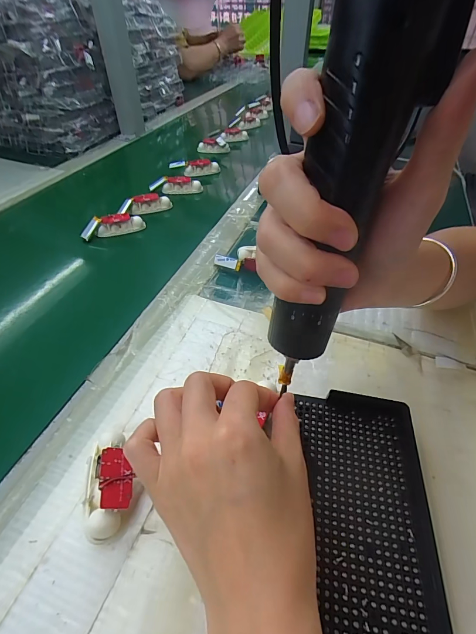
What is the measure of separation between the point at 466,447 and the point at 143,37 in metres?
1.03

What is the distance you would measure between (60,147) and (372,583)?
771mm

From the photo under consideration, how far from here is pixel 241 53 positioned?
1.55 metres

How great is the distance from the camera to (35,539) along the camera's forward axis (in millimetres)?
194

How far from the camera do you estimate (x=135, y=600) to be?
0.18 meters

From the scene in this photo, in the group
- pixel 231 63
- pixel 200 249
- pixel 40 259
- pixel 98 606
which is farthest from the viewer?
pixel 231 63

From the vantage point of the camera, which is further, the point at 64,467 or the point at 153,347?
the point at 153,347

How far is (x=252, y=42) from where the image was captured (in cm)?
192.8

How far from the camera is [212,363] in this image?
0.942 ft

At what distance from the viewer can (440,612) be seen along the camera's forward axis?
0.17 metres

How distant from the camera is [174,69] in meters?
0.94

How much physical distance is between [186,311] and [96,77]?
24.78 inches

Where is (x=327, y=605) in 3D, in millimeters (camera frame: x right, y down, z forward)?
(45, 145, 166)

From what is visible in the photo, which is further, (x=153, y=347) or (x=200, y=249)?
(x=200, y=249)

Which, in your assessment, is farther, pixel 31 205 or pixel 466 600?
pixel 31 205

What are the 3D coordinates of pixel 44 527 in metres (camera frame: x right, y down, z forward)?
(-0.117, 0.126, 0.198)

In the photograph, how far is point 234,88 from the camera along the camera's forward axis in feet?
4.00

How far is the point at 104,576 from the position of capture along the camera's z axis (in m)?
0.18

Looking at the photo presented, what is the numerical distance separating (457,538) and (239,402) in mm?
161

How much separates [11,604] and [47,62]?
722mm

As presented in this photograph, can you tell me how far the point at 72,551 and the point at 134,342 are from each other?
15.9cm

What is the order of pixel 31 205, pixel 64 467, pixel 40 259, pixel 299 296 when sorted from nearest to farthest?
pixel 299 296, pixel 64 467, pixel 31 205, pixel 40 259

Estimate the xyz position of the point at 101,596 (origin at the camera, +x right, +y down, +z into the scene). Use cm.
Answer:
(-7.4, 15.0, 17.7)
